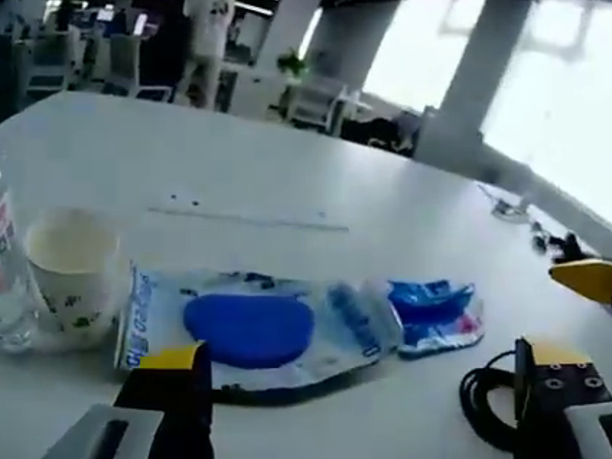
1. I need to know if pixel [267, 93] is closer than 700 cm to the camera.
yes
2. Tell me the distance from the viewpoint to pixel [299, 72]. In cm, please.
Somewhere near 315 cm.
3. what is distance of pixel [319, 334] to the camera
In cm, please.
26 cm.
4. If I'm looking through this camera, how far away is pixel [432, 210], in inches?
Pixel [432, 210] sits about 27 in away.
